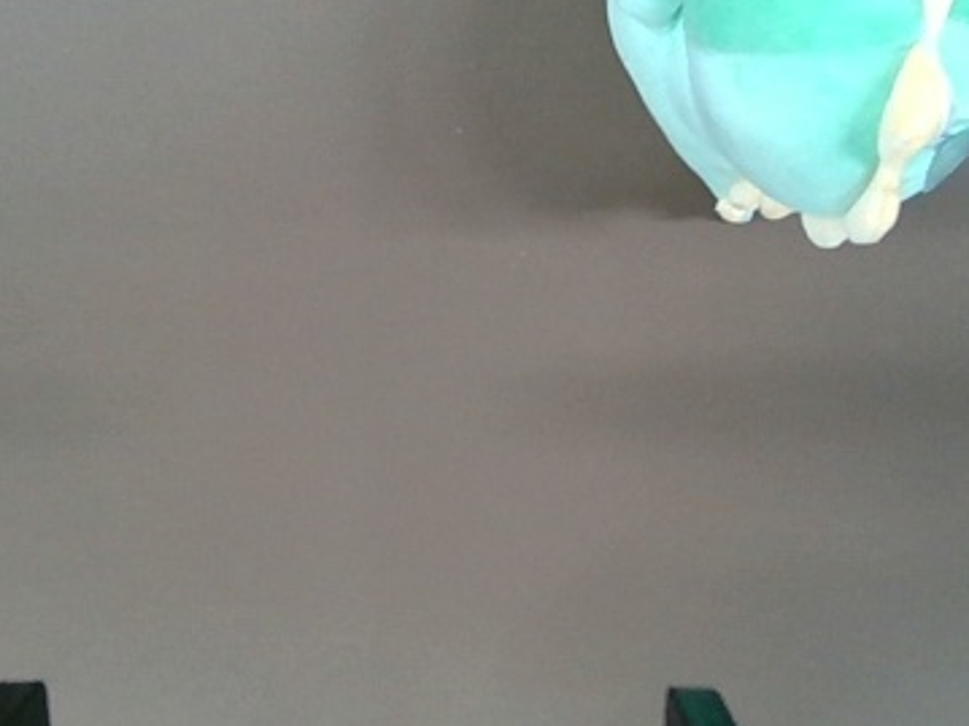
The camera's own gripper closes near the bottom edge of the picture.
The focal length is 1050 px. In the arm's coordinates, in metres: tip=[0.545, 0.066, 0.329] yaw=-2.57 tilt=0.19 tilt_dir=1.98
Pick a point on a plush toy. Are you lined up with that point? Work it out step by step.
Plush toy: pixel (827, 31)
Where the gripper would land: (427, 244)
Gap right in the picture: about 0.112 m
Gap up in the picture: about 0.099 m
Picture right, in the arm's axes = (cos(yaw), sin(yaw)) = (cos(-2.57), sin(-2.57)) = (-0.841, -0.541)
Picture up, in the arm's axes = (-sin(yaw), cos(yaw)) = (0.541, -0.841)
Move = gap right * picture right + gap up * picture up = 0.112 * (-0.841, -0.541) + 0.099 * (0.541, -0.841) = (-0.041, -0.144) m
New position = tip + move = (0.545, 0.066) + (-0.041, -0.144) = (0.504, -0.078) m
Distance to move = sqrt((-0.041)^2 + (-0.144)^2) = 0.150 m
Lined up (within 0.02 m)? 0.150 >= 0.02, so no
